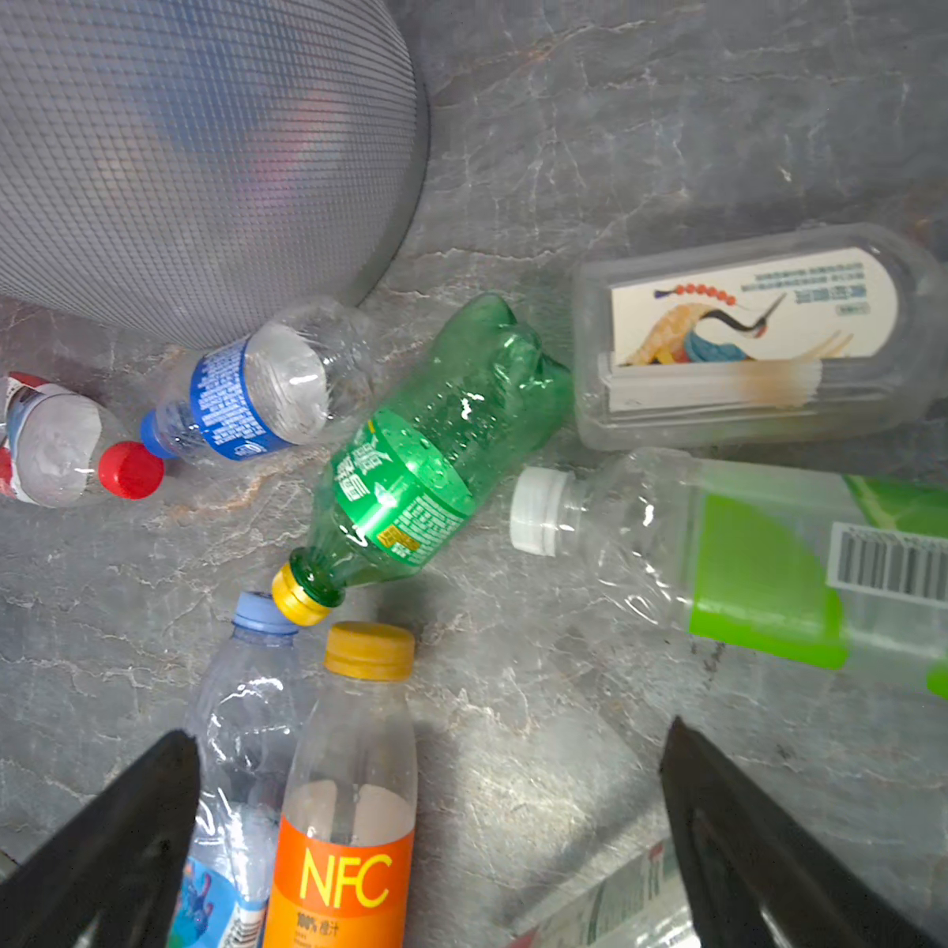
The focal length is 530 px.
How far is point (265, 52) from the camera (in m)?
0.185
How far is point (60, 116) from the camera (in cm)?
15.5
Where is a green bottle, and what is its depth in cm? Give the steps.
Location: (477, 409)
Opposite edges: (278, 604), (538, 338)
Size in the image = sqrt((538 - 278)**2 + (604 - 338)**2) = 372 px
Actual size ~ 15.7 cm
Depth = focal length * actual size / size in the image = 530 * 15.7 / 372 = 22.4 cm
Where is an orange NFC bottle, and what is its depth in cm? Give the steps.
Location: (351, 791)
Opposite edges: (288, 781), (415, 796)
Size in the image = sqrt((415 - 288)**2 + (796 - 781)**2) = 128 px
Actual size ~ 5.4 cm
Depth = focal length * actual size / size in the image = 530 * 5.4 / 128 = 22.4 cm
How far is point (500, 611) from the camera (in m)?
0.246
